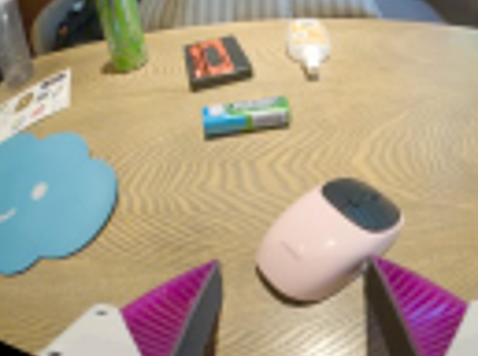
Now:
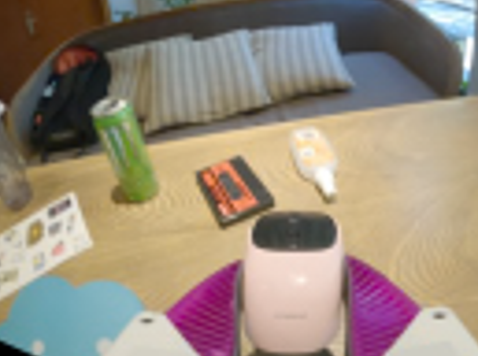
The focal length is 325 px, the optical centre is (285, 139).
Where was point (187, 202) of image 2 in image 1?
[168, 70]
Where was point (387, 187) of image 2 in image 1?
[380, 77]
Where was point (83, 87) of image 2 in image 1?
hidden
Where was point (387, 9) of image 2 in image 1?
out of view
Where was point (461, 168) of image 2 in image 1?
[469, 79]
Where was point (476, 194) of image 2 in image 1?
out of view
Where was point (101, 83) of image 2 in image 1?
out of view
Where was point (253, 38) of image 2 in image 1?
out of view
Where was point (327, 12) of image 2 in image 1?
out of view
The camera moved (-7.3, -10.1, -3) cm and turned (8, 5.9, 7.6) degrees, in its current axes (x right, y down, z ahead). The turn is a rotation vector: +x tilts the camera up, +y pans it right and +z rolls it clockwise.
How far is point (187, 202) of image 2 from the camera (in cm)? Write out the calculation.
Match in image 1: (168, 70)
Lens distortion: too large to triangulate
Estimated depth: about 44.5 cm
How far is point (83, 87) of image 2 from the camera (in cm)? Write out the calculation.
Match in image 1: hidden, so can't triangulate
Estimated depth: about 116.2 cm
